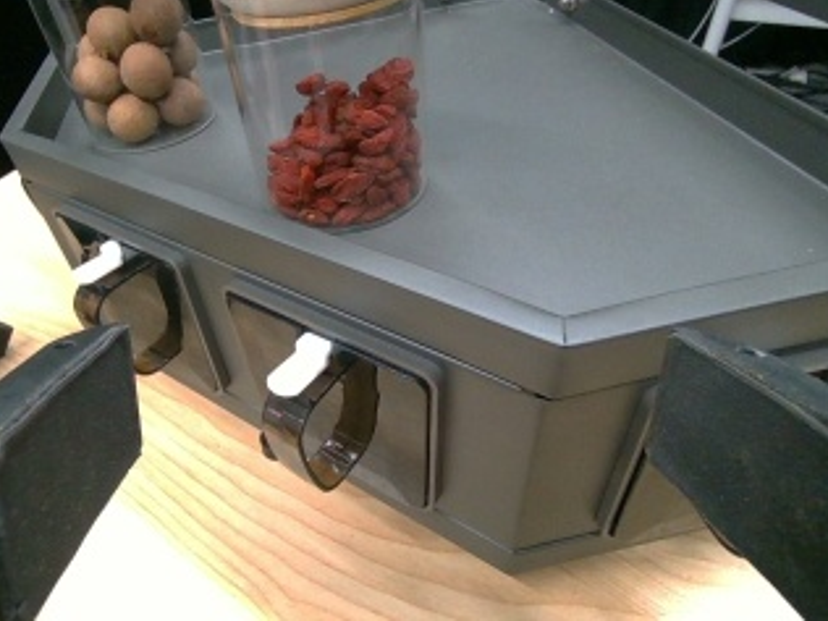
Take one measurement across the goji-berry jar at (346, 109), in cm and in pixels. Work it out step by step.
True span: about 5.8 cm
Opposite edges: (241, 111), (416, 109)
Apparent span = sqrt((416 - 241)^2 + (111 - 109)^2) = 175 px
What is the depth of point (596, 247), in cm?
18.1
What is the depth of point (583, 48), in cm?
29.1
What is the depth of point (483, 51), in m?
0.304
